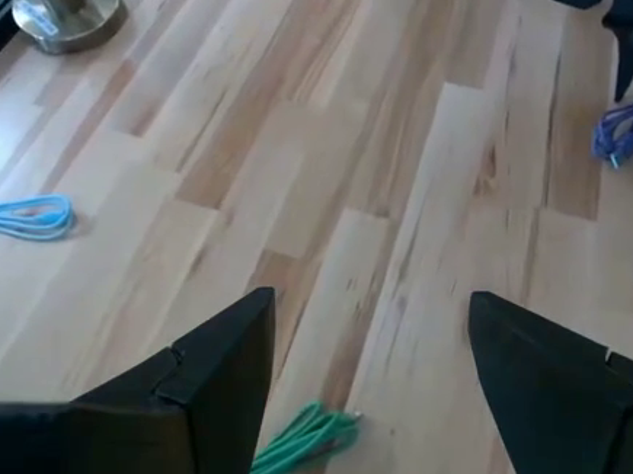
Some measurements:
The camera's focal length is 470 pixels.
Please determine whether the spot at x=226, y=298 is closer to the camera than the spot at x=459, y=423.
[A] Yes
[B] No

B

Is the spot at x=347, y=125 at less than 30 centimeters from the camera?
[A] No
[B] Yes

A

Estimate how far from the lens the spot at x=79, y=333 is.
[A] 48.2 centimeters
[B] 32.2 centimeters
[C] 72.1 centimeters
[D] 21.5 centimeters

B

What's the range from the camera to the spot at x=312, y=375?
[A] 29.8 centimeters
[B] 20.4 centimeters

A

